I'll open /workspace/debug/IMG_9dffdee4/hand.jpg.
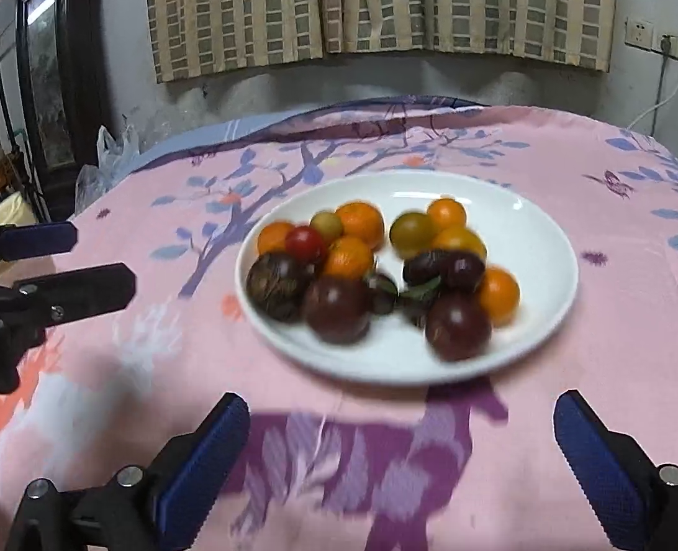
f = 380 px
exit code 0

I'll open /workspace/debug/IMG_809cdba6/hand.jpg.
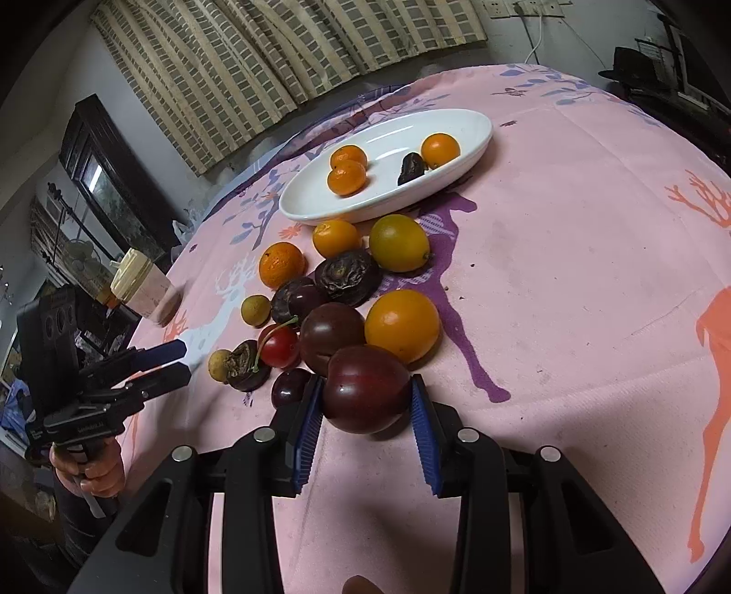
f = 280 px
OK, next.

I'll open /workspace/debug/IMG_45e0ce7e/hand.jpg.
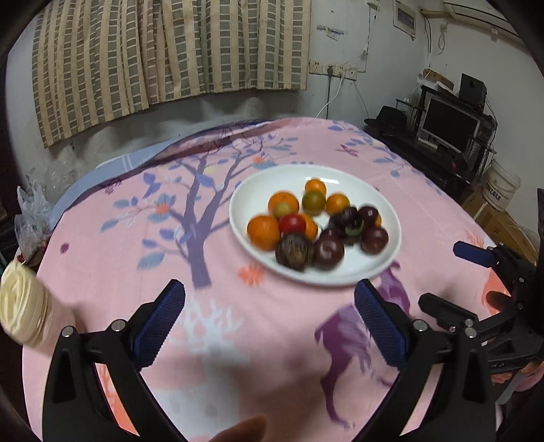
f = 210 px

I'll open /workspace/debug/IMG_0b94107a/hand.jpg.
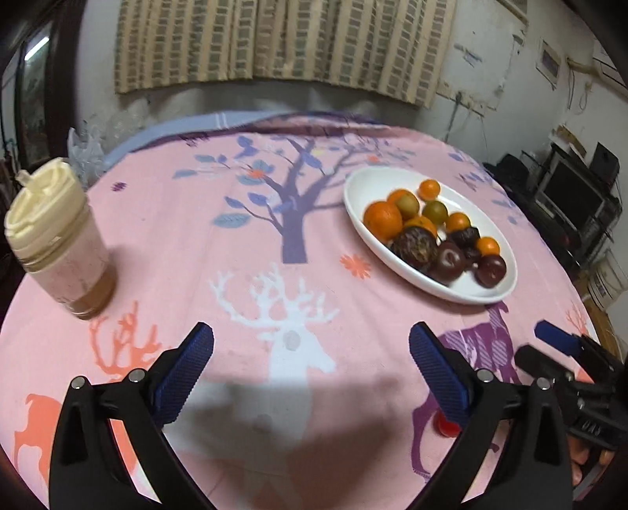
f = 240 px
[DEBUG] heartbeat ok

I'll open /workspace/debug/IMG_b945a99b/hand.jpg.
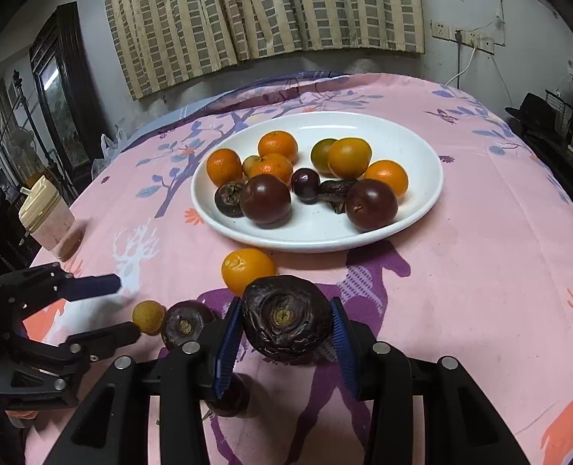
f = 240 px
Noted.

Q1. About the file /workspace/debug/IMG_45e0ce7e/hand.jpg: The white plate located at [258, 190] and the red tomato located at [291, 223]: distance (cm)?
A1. 13.2

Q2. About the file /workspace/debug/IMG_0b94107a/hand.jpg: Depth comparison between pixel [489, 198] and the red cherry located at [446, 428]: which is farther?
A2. pixel [489, 198]

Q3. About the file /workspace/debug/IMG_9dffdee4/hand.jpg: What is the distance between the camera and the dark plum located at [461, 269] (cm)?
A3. 21.4

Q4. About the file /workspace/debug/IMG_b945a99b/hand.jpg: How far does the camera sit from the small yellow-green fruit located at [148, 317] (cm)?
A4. 14.6

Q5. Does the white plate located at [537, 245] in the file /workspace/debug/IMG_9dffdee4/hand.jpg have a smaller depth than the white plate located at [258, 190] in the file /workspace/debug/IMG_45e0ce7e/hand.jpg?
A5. Yes.

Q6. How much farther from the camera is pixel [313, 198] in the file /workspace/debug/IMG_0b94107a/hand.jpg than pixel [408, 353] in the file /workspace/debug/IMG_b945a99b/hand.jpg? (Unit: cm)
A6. 19.1

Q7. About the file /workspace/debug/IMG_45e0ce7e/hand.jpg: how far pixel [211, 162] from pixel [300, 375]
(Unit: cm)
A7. 42.4

